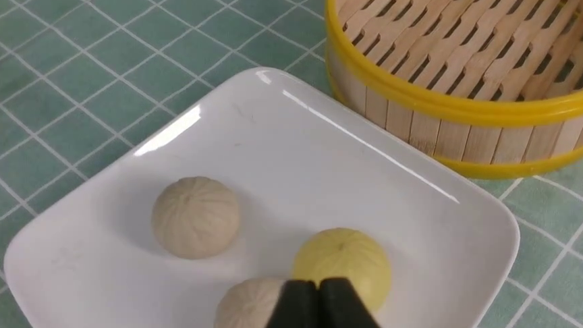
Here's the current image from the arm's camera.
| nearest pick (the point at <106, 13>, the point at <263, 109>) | the point at <263, 109> |
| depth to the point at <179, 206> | 34 centimeters |
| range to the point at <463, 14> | 45 centimeters |
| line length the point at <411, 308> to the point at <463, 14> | 23 centimeters |
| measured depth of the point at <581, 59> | 42 centimeters |
